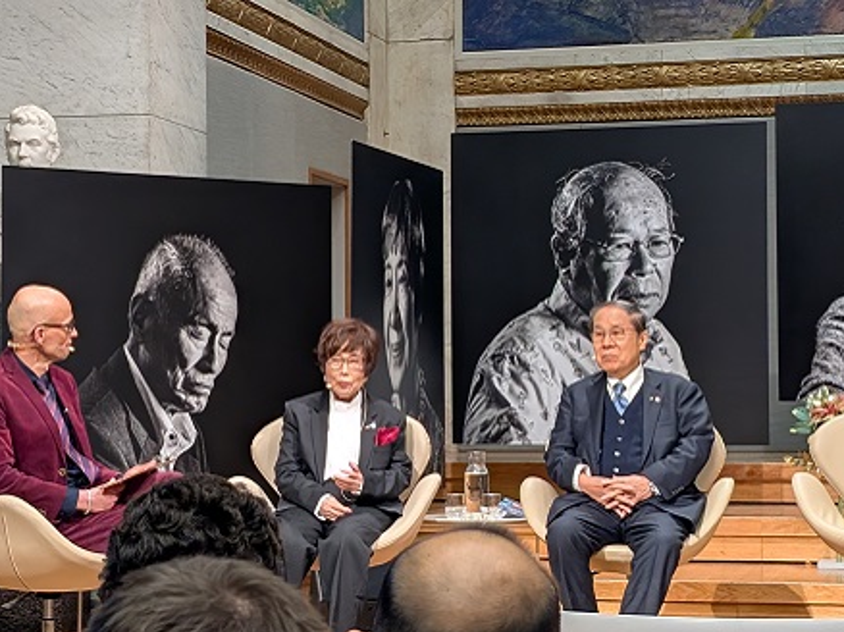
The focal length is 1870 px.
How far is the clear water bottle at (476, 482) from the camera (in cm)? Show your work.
Opposite edges: (476, 450), (475, 513)
Real size ≈ 27.1 cm
Size in pixels = √((476 − 475)² + (513 − 450)²) = 63 px
Depth = focal length × real size ÷ size in pixels = 1870 × 27.1 ÷ 63 = 804.4 cm
